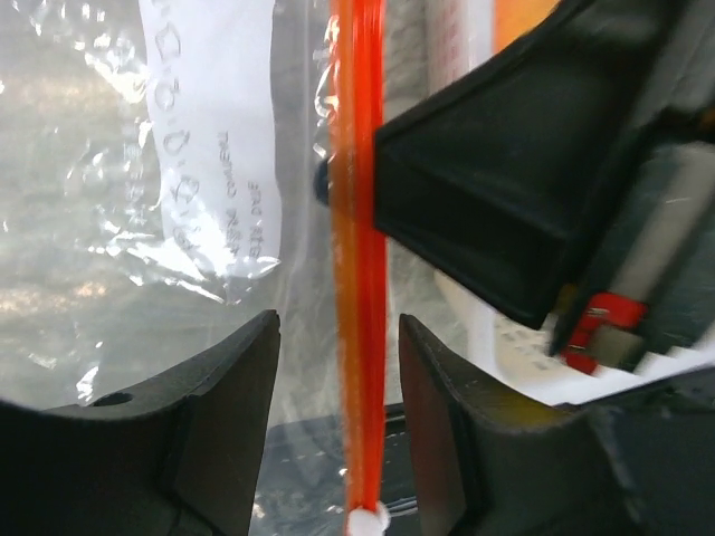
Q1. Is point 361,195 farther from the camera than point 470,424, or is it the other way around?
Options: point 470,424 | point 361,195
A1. point 361,195

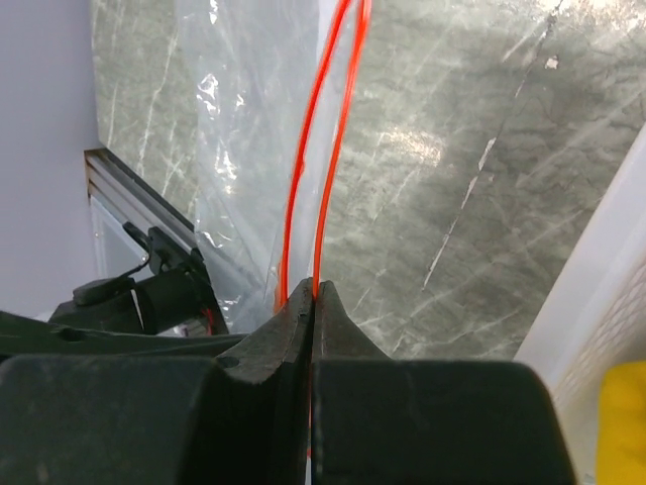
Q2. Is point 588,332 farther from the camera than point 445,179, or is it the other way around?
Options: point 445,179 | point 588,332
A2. point 445,179

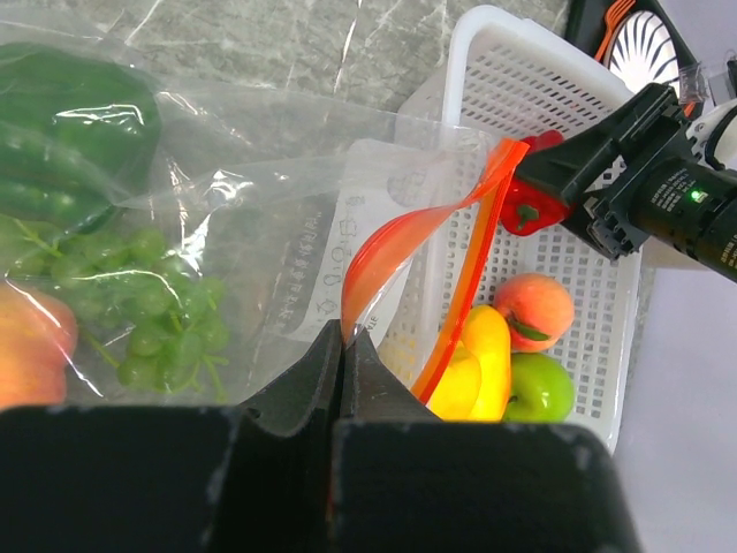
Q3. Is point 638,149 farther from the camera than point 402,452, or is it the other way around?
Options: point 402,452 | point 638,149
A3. point 638,149

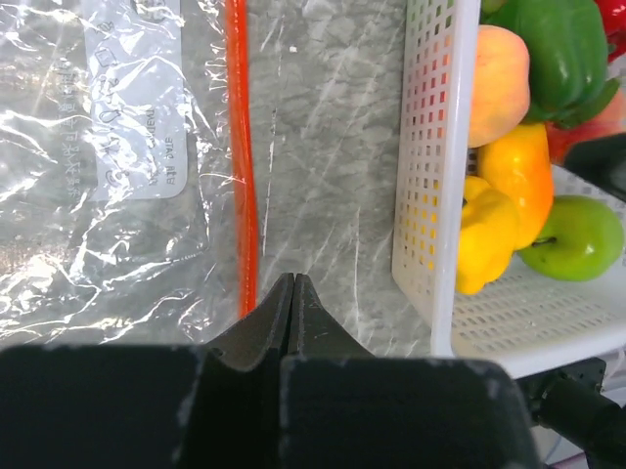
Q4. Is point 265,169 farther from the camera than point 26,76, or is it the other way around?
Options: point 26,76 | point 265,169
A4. point 265,169

